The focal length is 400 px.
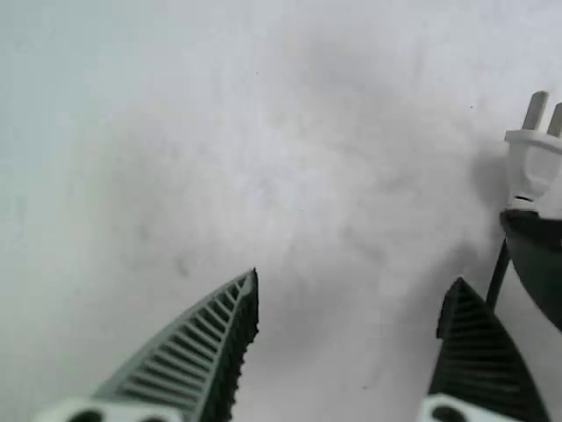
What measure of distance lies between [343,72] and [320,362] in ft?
0.430

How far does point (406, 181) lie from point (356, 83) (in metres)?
0.053

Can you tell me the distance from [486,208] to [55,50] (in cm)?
24.7

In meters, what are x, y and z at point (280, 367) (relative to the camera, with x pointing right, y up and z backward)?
(0.000, -0.063, -0.160)

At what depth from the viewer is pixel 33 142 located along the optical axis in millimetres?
221

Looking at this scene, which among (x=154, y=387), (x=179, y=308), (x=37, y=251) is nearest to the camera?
(x=154, y=387)

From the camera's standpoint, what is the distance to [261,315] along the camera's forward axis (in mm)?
168

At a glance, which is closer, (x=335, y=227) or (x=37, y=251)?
(x=335, y=227)

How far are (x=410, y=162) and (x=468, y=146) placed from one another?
2.4 cm

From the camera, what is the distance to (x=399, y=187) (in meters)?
0.168

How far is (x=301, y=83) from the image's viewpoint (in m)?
0.194

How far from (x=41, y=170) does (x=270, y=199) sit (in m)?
0.130

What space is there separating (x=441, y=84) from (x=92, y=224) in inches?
7.03

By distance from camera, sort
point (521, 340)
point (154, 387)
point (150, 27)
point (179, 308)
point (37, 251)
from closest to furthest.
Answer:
point (154, 387), point (521, 340), point (179, 308), point (37, 251), point (150, 27)

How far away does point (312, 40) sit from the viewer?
199 mm

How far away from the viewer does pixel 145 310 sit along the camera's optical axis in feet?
0.593

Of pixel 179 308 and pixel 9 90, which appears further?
pixel 9 90

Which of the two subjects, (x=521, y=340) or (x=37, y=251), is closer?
(x=521, y=340)

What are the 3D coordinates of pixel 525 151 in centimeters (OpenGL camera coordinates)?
(9.8, 2.4, -16.0)

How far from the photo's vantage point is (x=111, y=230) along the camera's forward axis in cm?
19.6

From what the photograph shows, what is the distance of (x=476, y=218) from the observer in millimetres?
158

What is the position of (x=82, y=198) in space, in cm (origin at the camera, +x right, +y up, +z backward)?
(-10.2, 0.7, -20.5)

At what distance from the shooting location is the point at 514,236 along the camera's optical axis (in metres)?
0.108
